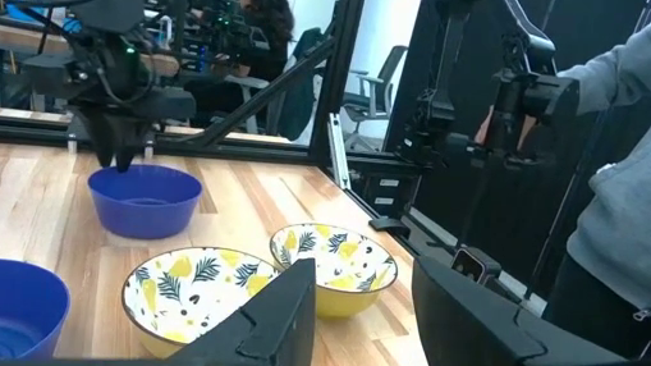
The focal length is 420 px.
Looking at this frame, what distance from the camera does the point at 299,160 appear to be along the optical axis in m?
0.820

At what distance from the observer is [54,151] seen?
626mm

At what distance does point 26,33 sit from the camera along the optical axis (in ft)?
5.707

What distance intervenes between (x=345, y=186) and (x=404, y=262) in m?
0.249

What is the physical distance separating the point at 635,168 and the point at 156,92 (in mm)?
646

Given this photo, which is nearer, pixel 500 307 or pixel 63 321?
pixel 500 307

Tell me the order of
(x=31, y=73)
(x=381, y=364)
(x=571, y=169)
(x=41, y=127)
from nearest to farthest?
(x=381, y=364)
(x=31, y=73)
(x=41, y=127)
(x=571, y=169)

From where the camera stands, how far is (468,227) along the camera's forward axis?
2.622 meters

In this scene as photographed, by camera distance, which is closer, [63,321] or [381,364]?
[63,321]

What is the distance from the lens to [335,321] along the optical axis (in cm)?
38.3

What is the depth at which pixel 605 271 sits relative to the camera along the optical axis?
61.6cm

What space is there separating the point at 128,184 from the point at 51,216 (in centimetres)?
8.6

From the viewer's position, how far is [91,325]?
31.6 cm

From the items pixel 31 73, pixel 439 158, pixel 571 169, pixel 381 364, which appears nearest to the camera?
pixel 381 364

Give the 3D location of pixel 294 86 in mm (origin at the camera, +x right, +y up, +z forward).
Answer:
(-54, 170, 746)

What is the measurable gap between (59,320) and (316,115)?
610mm

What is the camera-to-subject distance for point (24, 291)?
0.287 metres

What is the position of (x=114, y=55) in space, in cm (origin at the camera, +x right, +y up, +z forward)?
(-20.7, 12.4, 41.4)

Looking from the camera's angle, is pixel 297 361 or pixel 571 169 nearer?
pixel 297 361

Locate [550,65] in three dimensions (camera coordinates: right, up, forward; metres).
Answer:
(0.323, 0.167, 0.595)

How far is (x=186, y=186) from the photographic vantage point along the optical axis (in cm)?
50.3

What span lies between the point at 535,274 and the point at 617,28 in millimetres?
1303

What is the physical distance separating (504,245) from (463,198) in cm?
42.6
